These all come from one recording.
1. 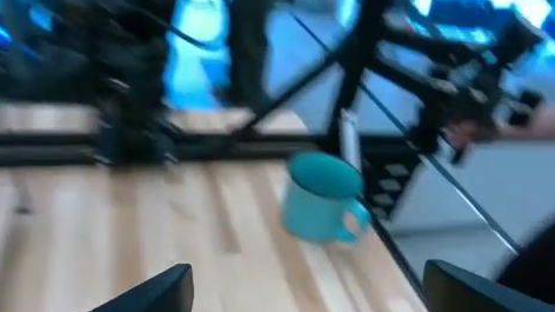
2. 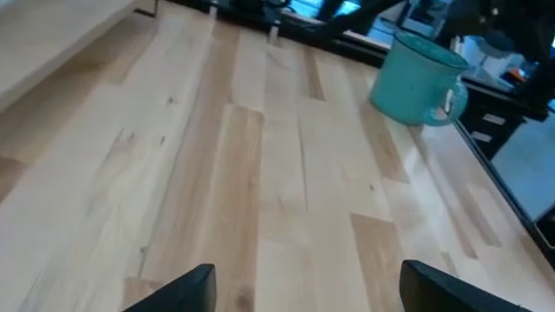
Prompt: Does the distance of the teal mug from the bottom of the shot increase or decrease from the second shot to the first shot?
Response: decrease

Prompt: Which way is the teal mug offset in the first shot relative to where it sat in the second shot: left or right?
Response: left

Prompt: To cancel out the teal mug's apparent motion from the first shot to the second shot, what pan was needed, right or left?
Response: right

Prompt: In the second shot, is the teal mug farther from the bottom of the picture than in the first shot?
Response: yes

